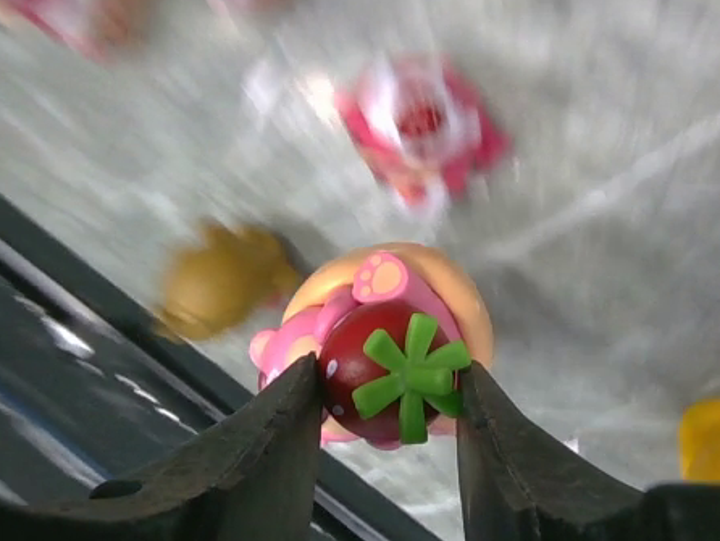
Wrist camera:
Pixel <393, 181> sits 7.4 in from the camera.
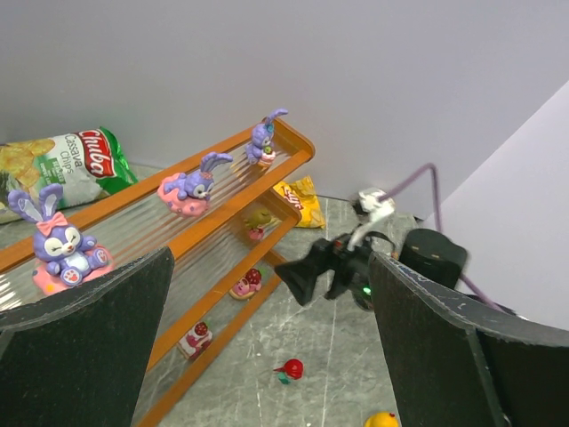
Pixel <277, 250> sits 32.2 in from the camera.
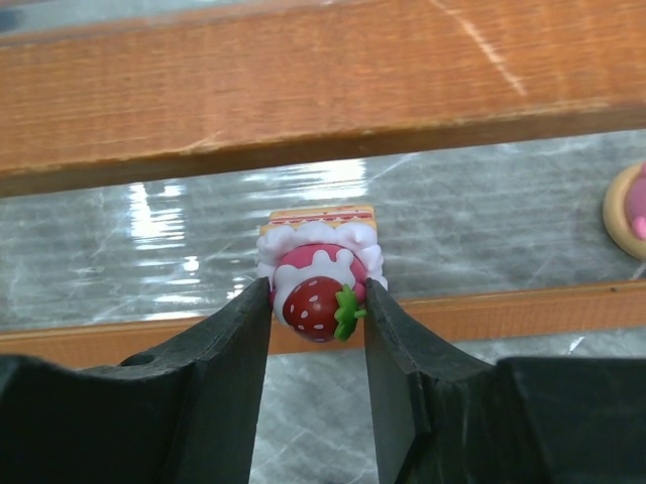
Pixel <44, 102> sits 2.2 in from the camera.
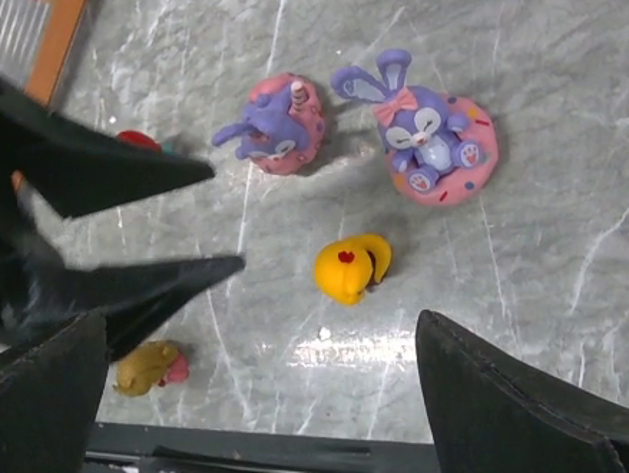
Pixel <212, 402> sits 16.8 in from the camera.
